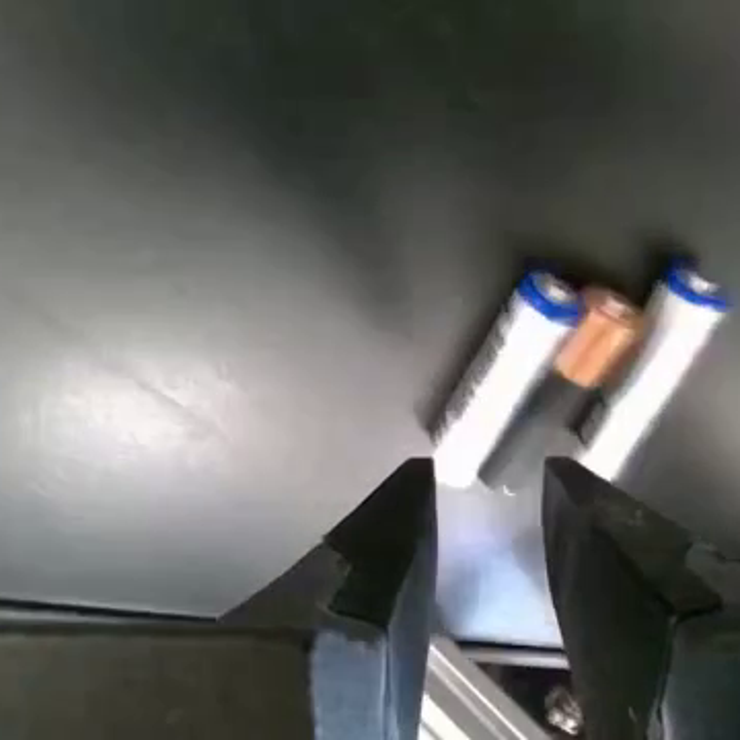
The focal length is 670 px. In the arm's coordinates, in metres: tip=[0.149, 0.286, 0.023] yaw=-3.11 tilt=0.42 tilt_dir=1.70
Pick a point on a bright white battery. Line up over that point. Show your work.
Bright white battery: at (543, 311)
Spot straight below the gripper: (477, 452)
Error right in the picture ≈ 0.008 m
Error up in the picture ≈ 0.030 m
Picture right, in the arm's axes = (cos(yaw), sin(yaw)) = (cos(-3.11), sin(-3.11)) = (-1.000, -0.032)
Picture up, in the arm's axes = (-sin(yaw), cos(yaw)) = (0.032, -1.000)
Move = error right * picture right + error up * picture up = 0.008 * (-1.000, -0.032) + 0.030 * (0.032, -1.000) = (-0.007, -0.030) m
Target = tip + move = (0.149, 0.286) + (-0.007, -0.030) = (0.142, 0.256) m
Distance to move = sqrt((-0.007)^2 + (-0.030)^2) = 0.031 m
Lined up before moving (within 0.02 m)? 0.031 >= 0.02, so no
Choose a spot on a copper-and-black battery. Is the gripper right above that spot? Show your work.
Copper-and-black battery: at (603, 340)
Spot straight below the gripper: (477, 452)
Error right in the picture ≈ 0.018 m
Error up in the picture ≈ 0.023 m
Picture right, in the arm's axes = (cos(yaw), sin(yaw)) = (cos(-3.11), sin(-3.11)) = (-1.000, -0.032)
Picture up, in the arm's axes = (-sin(yaw), cos(yaw)) = (0.032, -1.000)
Move = error right * picture right + error up * picture up = 0.018 * (-1.000, -0.032) + 0.023 * (0.032, -1.000) = (-0.017, -0.024) m
Target = tip + move = (0.149, 0.286) + (-0.017, -0.024) = (0.132, 0.262) m
Distance to move = sqrt((-0.017)^2 + (-0.024)^2) = 0.029 m
Lined up (within 0.02 m)? 0.029 >= 0.02, so no
